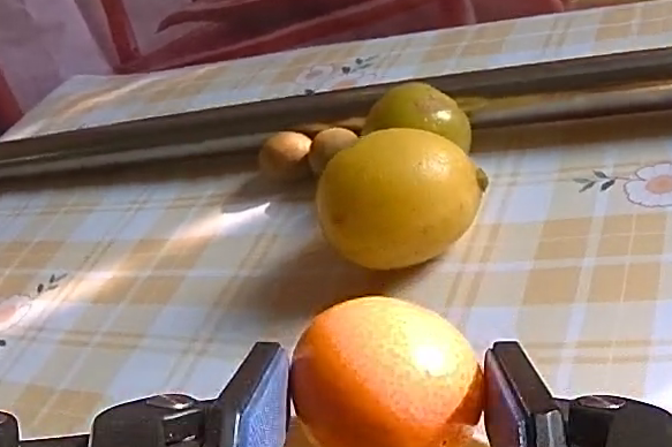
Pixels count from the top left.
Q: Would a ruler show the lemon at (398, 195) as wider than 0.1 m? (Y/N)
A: N
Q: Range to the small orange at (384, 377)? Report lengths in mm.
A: 126 mm
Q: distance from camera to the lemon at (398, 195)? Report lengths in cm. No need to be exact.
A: 32 cm
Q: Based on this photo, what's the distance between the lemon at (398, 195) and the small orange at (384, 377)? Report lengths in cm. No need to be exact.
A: 19 cm
